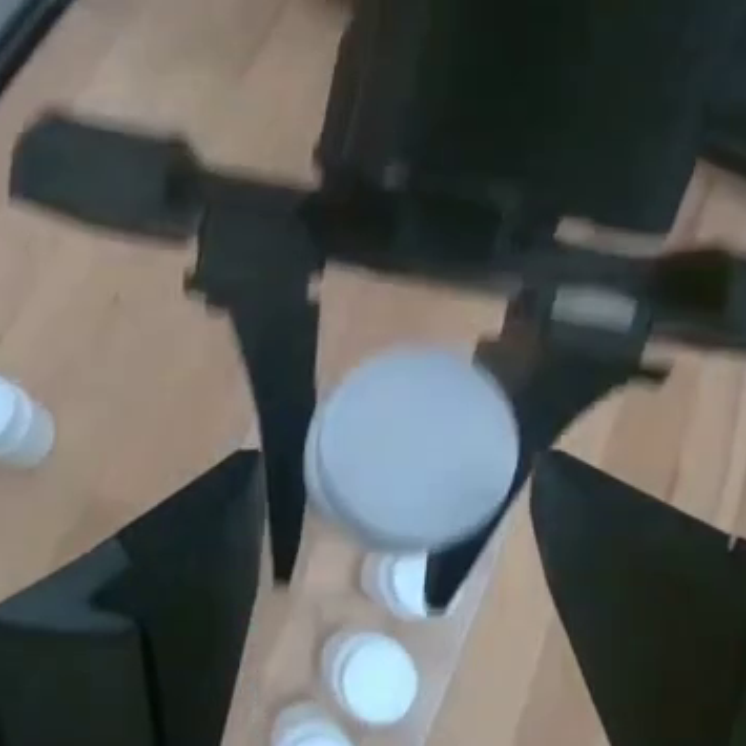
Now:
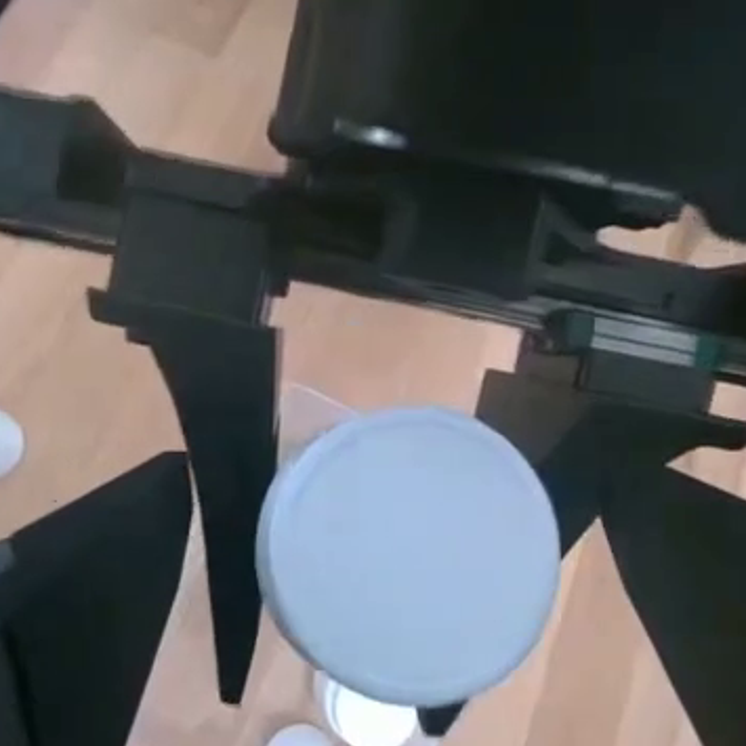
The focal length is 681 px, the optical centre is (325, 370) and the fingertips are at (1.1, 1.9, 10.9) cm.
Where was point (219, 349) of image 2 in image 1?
[277, 315]
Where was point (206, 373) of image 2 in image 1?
[268, 335]
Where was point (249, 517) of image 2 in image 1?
[298, 441]
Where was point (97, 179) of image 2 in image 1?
[181, 195]
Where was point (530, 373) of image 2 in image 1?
[510, 332]
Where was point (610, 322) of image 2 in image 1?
[568, 292]
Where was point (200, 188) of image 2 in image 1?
[260, 201]
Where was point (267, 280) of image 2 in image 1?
[310, 264]
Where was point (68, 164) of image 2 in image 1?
[169, 187]
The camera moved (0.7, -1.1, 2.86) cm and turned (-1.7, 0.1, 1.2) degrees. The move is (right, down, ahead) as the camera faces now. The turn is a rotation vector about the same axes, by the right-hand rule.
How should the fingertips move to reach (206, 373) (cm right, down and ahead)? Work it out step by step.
In image 1: (268, 335)
Lens distortion: small
Without the rotation = (268, 335) rotated by (1.7, -0.1, -1.2) degrees = (266, 316)
Parallax in x = 266 - 206 = 60 px
Pixels from centre = 266 - 325 = -59 px
Depth = (focal length * move right - pixels from centre * move ahead) / parallax = (681 * 0.7 - (-59) * 2.86) / 60 = (476.7 - (-168.74)) / 60 = 645.44 / 60 = 10.8 cm
Right of the camera = (x - centre x) * depth / focal length = (206 - 325) * 10.8 / 681 = -1.9 cm
Down from the camera = (y - centre y) * depth / focal length = (373 - 370) * 10.8 / 681 = 0.0 cm
From the fingertips = (right, down, depth) - fingertips = (-1.9, 0.0, 10.8) - (1.1, 1.9, 10.9) = (-3.0, -1.9, -0.1) cm
Between the fingers? maybe
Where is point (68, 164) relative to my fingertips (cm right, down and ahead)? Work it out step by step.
In image 1: (169, 187)
Lens distortion: small
Without the rotation = (169, 187) rotated by (1.7, -0.1, -1.2) degrees = (162, 168)
Parallax in x = 162 - 68 = 94 px
Pixels from centre = 162 - 325 = -163 px
Depth = (focal length * move right - pixels from centre * move ahead) / parallax = (681 * 0.7 - (-163) * 2.86) / 94 = (476.7 - (-466.18)) / 94 = 942.88 / 94 = 10.0 cm
Right of the camera = (x - centre x) * depth / focal length = (68 - 325) * 10.0 / 681 = -3.8 cm
Down from the camera = (y - centre y) * depth / focal length = (164 - 370) * 10.0 / 681 = -3.0 cm
From the fingertips = (right, down, depth) - fingertips = (-3.8, -3.0, 10.0) - (1.1, 1.9, 10.9) = (-4.9, -4.9, -0.9) cm
Between the fingers? no
